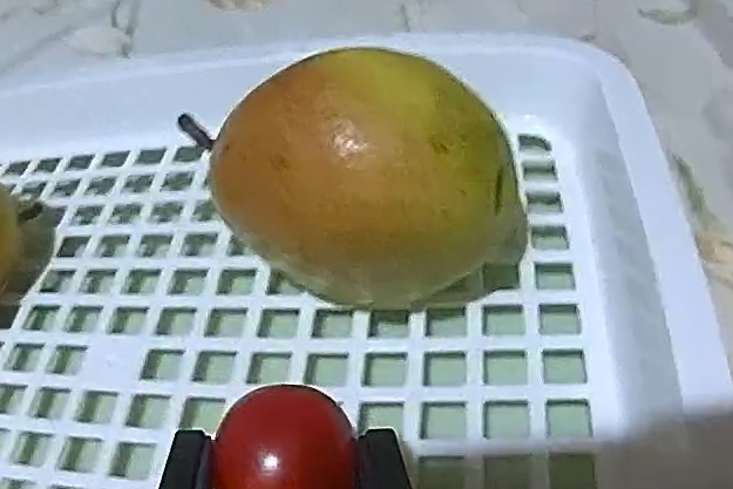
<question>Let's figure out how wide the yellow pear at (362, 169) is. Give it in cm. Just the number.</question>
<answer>7.1</answer>
